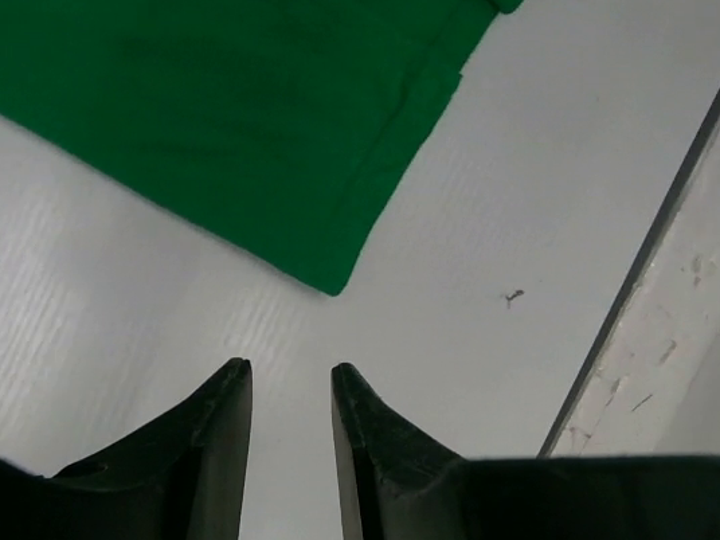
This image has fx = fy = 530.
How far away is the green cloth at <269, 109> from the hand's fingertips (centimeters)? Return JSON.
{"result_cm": 13}
